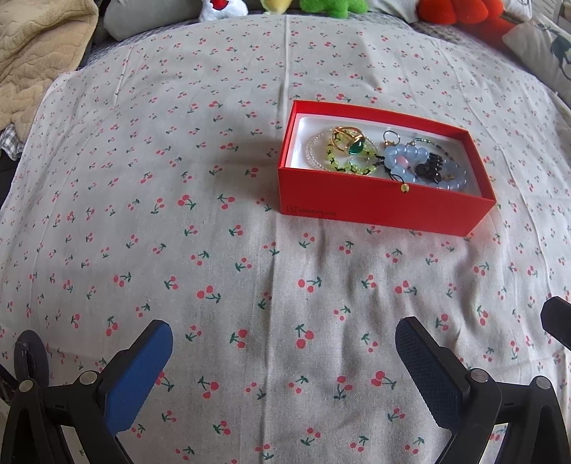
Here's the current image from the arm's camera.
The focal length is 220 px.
**Does pixel (136, 74) or pixel (244, 213) sit farther from the camera?**
Pixel (136, 74).

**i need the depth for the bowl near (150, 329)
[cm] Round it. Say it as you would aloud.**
No bowl visible.

**I need to know if pixel (441, 302) is closer than 10 centimetres to the camera. Reply YES or NO.**
NO.

**Find a red box and give the pixel.**
(378, 211)

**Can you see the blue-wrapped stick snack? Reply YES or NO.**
NO.

